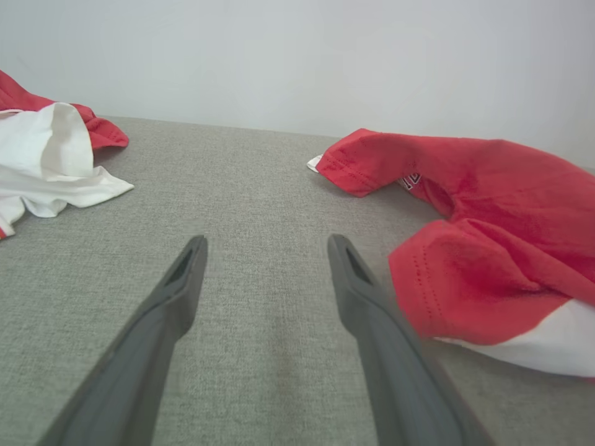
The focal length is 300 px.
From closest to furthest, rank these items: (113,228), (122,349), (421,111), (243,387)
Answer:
(122,349)
(243,387)
(113,228)
(421,111)

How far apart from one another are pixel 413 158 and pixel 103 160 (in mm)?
261

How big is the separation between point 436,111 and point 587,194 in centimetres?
45.1

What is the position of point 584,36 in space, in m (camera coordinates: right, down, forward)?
(0.494, -0.323, 0.543)

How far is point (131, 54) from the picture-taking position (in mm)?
454

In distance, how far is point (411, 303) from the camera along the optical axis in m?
0.15

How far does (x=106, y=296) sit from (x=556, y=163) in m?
0.28

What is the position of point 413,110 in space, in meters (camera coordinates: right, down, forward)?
(0.212, -0.207, 0.579)

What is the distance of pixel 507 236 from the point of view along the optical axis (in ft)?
0.60

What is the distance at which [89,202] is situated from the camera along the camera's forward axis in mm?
195

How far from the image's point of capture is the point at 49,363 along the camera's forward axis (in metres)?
0.12

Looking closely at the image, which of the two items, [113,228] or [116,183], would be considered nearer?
[113,228]

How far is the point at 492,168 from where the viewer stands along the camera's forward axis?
8.38 inches

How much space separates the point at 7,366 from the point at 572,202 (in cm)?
31.3

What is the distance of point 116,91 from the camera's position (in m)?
0.48

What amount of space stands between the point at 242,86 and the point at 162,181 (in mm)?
336

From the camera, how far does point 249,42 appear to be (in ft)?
1.56

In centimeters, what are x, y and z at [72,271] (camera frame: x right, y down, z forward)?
(-13.0, 2.8, 15.6)

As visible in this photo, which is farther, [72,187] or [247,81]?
[247,81]

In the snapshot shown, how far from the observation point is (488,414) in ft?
0.48

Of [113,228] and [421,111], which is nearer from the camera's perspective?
[113,228]

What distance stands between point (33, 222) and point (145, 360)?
0.616 ft

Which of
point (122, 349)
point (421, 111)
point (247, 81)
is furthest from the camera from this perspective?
point (421, 111)
